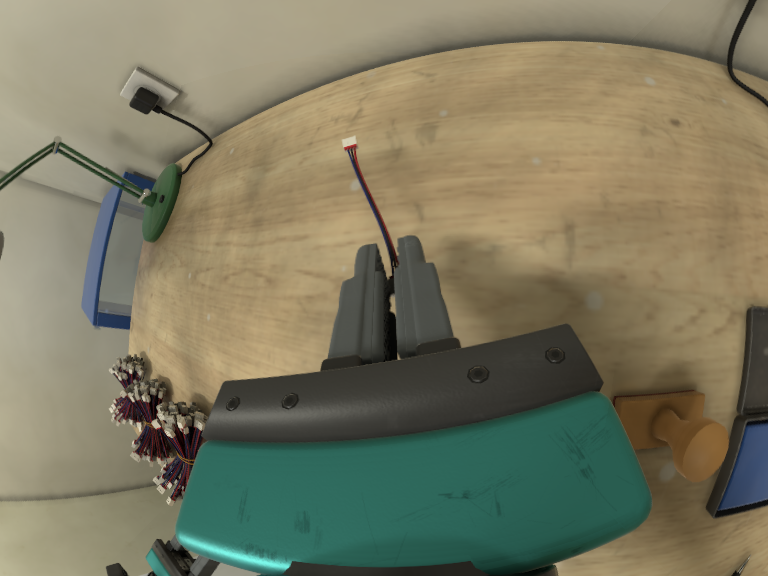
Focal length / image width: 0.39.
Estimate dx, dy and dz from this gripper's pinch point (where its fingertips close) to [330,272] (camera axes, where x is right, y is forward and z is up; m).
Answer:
(-0.049, 0.091, 0.000)

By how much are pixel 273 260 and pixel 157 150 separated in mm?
489

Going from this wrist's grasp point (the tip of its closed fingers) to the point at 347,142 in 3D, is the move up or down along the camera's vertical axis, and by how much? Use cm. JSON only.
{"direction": "up", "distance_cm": 8.9}

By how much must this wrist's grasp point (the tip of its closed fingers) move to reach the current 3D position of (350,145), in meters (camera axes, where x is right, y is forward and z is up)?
(-0.028, 0.037, 0.086)

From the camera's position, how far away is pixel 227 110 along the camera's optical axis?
36.0cm

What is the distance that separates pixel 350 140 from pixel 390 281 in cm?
10.9

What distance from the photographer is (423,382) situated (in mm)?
61

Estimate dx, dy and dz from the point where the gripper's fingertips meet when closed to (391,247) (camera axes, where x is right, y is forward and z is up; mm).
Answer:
(-1, 12, 10)

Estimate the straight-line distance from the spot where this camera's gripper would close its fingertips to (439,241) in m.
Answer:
0.065

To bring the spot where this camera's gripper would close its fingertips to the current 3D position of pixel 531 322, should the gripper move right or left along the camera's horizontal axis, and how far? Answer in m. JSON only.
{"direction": "right", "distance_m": 0.086}

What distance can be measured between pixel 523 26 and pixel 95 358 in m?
1.521

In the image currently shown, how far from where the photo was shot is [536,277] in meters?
0.171

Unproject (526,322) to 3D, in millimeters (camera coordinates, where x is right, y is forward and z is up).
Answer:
(88, 170, -21)

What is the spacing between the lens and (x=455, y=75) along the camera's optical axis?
0.219 metres

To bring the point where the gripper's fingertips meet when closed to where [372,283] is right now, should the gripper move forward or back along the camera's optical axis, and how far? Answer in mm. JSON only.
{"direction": "back", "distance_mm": 36}

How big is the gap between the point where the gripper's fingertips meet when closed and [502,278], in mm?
77

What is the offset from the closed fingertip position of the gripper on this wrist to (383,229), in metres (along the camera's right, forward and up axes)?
(-0.005, 0.016, 0.021)

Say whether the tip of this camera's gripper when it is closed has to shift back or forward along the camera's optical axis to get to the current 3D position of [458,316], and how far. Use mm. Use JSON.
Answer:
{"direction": "forward", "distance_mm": 38}

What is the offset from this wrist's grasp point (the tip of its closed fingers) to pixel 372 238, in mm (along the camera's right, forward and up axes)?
(-14, 78, 26)

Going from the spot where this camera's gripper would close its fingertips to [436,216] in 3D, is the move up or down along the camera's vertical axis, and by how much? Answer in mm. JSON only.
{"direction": "up", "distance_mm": 39}
